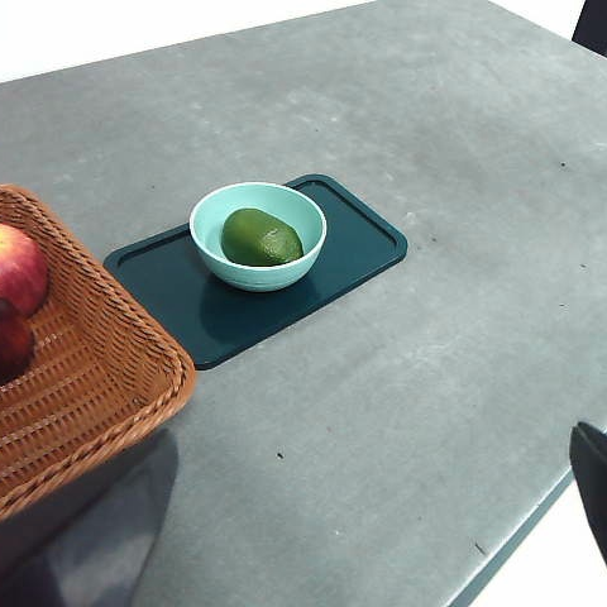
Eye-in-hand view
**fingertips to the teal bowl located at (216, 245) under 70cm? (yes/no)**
Yes.

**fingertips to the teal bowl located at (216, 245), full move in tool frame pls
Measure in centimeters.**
Left 15.0cm; down 6.6cm; forward 41.7cm.

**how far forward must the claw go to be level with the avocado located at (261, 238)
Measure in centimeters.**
Approx. 40.2cm.

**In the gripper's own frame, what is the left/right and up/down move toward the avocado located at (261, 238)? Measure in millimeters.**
Left 105mm; down 55mm.

